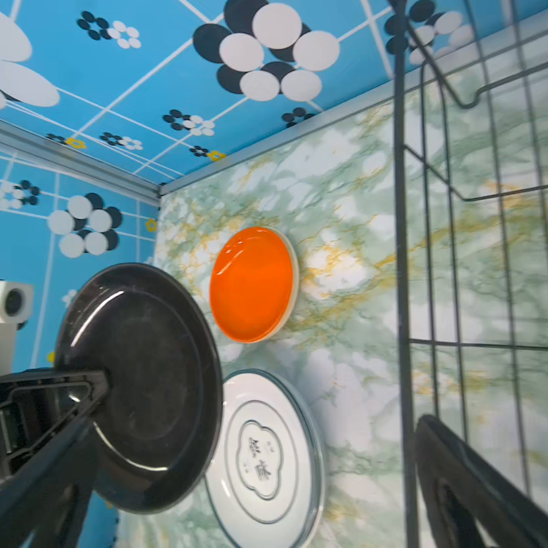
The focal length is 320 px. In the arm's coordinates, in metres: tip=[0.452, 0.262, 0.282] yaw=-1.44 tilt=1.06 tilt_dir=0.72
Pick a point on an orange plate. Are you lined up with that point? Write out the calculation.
Orange plate: pixel (252, 285)
Where the gripper would land if lowered vertically: (471, 400)
Gap right in the picture ≈ -0.229 m
Gap up in the picture ≈ 0.129 m
Picture right, in the arm's axes = (cos(yaw), sin(yaw)) = (cos(-1.44), sin(-1.44)) = (0.130, -0.991)
Picture up, in the arm's axes = (-sin(yaw), cos(yaw)) = (0.991, 0.130)
Move = gap right × picture right + gap up × picture up = -0.229 × (0.130, -0.991) + 0.129 × (0.991, 0.130) = (0.098, 0.244) m
Goal = tip + move = (0.452, 0.262) + (0.098, 0.244) = (0.550, 0.506) m
Distance to move = √(0.098² + 0.244²) = 0.263 m
Lined up (within 0.02 m)? 0.263 ≥ 0.02, so no
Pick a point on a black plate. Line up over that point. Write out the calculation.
Black plate: pixel (133, 327)
Where the gripper would land if lowered vertically: (471, 400)
Gap right in the picture ≈ -0.159 m
Gap up in the picture ≈ 0.047 m
Picture right, in the arm's axes = (cos(yaw), sin(yaw)) = (cos(-1.44), sin(-1.44)) = (0.130, -0.991)
Picture up, in the arm's axes = (-sin(yaw), cos(yaw)) = (0.991, 0.130)
Move = gap right × picture right + gap up × picture up = -0.159 × (0.130, -0.991) + 0.047 × (0.991, 0.130) = (0.026, 0.164) m
Goal = tip + move = (0.452, 0.262) + (0.026, 0.164) = (0.478, 0.426) m
Distance to move = √(0.026² + 0.164²) = 0.166 m
Already lined up (within 0.02 m)? 0.166 ≥ 0.02, so no
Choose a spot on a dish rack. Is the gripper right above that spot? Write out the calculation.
Dish rack: pixel (543, 206)
Where the gripper would land if lowered vertically: (471, 400)
Gap right in the picture ≈ 0.079 m
Gap up in the picture ≈ 0.142 m
Picture right, in the arm's axes = (cos(yaw), sin(yaw)) = (cos(-1.44), sin(-1.44)) = (0.130, -0.991)
Picture up, in the arm's axes = (-sin(yaw), cos(yaw)) = (0.991, 0.130)
Move = gap right × picture right + gap up × picture up = 0.079 × (0.130, -0.991) + 0.142 × (0.991, 0.130) = (0.151, -0.060) m
Goal = tip + move = (0.452, 0.262) + (0.151, -0.060) = (0.603, 0.202) m
Distance to move = √(0.151² + (-0.060)²) = 0.162 m
Lined up (within 0.02 m)? 0.162 ≥ 0.02, so no
